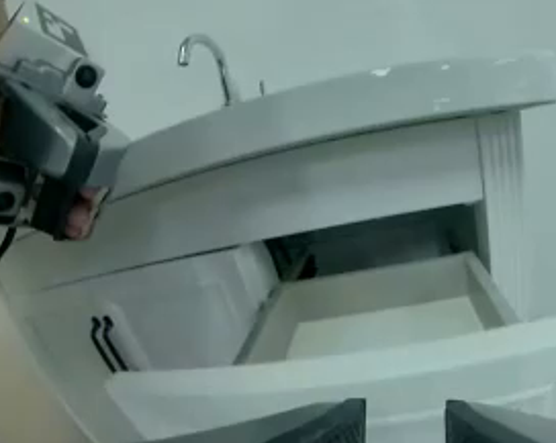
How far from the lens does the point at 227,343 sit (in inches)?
17.16

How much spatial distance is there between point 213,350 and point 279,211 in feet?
0.781

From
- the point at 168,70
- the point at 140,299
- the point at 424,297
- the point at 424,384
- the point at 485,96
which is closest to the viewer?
the point at 424,384

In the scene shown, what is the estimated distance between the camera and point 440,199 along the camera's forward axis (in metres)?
0.295

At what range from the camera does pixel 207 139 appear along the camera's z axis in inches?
12.38

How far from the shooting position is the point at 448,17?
0.590 m

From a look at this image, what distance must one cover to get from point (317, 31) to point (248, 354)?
0.721 metres

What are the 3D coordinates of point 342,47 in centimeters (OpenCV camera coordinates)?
(12.9, -42.1, 70.1)

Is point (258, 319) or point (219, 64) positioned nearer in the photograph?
point (258, 319)

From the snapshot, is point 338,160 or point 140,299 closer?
point 338,160

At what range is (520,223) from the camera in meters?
0.270

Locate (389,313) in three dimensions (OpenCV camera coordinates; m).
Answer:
(0.137, 0.119, 0.368)

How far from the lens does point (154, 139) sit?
332 millimetres

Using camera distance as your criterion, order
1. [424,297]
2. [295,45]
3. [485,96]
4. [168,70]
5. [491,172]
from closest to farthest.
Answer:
[485,96], [491,172], [424,297], [295,45], [168,70]

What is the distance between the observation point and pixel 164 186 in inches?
15.15

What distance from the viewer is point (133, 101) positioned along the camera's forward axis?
936 mm

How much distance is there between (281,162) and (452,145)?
7.10 inches

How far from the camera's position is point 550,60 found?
0.610ft

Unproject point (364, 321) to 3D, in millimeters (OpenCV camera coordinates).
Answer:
(105, 129, 374)

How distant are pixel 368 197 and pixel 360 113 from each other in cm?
9.4

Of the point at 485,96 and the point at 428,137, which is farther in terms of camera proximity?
the point at 428,137

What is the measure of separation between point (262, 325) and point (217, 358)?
12.8 centimetres

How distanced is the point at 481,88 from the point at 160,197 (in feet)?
1.190
